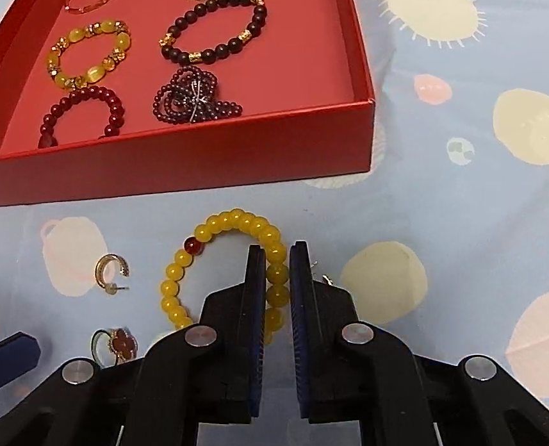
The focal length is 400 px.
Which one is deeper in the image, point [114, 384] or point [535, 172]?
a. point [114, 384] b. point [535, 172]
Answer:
b
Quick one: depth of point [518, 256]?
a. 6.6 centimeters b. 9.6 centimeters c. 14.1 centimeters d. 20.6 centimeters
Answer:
c
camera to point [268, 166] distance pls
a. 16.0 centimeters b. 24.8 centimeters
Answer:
a
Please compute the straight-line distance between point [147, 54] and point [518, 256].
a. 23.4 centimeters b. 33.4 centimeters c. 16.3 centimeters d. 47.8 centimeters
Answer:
a
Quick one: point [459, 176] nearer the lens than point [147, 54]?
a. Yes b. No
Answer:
a
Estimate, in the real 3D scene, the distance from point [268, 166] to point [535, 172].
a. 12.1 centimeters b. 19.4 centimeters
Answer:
a
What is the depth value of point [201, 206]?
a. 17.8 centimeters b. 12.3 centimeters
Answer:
a
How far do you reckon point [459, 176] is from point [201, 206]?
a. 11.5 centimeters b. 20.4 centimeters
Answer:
a
